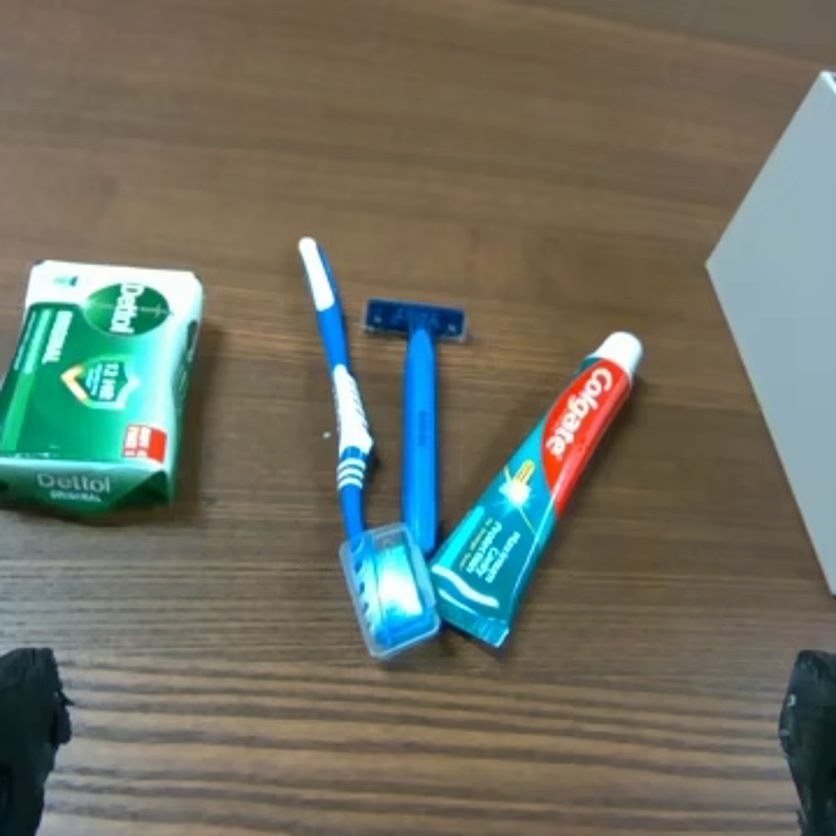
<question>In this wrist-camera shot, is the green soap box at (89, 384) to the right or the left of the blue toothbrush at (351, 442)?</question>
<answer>left</answer>
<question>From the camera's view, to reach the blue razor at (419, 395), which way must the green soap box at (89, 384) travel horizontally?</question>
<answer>right</answer>
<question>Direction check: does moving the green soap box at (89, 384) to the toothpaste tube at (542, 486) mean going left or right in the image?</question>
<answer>right</answer>
